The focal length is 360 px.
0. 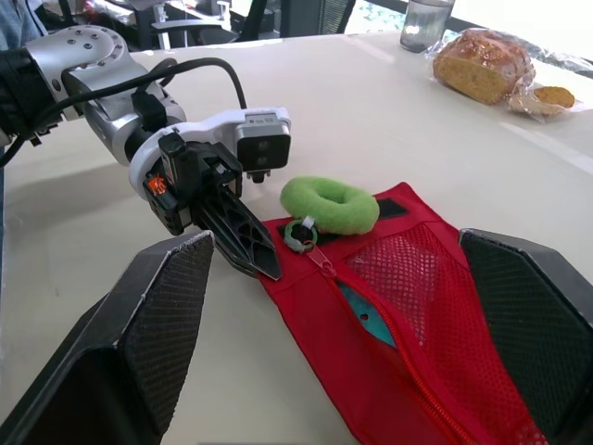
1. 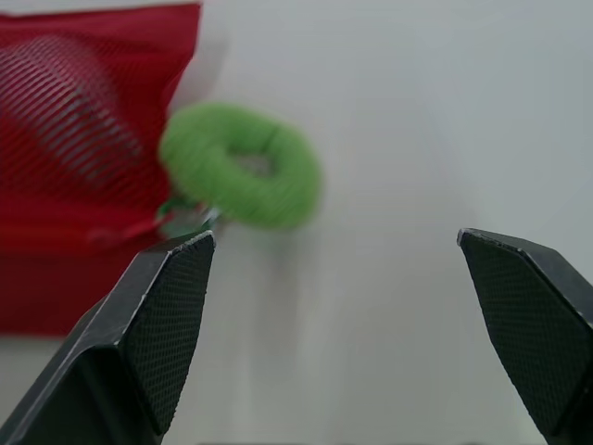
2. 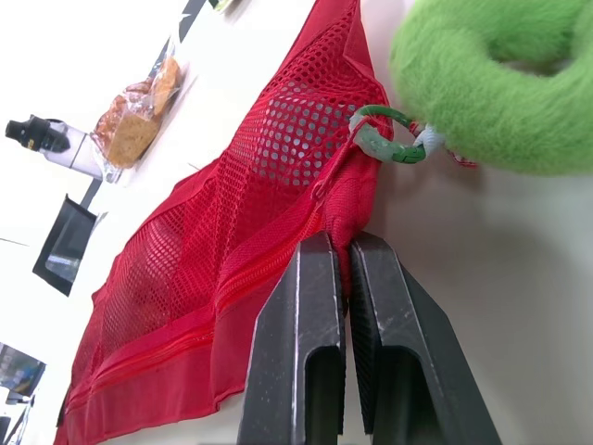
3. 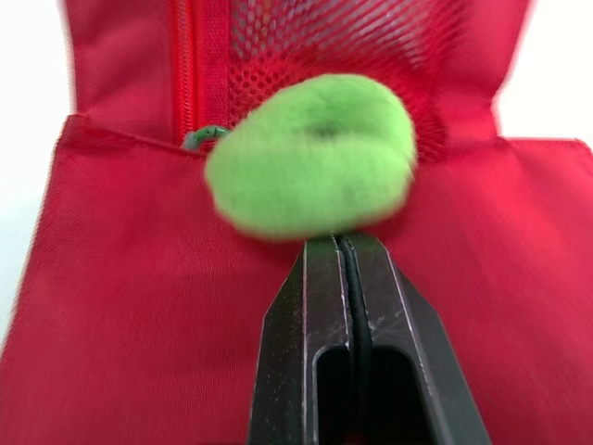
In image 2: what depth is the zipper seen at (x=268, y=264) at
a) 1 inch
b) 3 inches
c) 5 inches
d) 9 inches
c)
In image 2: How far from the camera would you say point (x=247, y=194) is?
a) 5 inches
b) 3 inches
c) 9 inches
a)
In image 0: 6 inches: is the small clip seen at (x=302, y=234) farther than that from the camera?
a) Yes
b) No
a)
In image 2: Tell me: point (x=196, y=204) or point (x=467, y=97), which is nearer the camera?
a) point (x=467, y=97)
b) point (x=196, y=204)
a)
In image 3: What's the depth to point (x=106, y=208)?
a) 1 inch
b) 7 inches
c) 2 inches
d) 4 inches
d)
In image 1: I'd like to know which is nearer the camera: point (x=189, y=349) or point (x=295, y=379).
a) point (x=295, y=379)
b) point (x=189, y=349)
b)
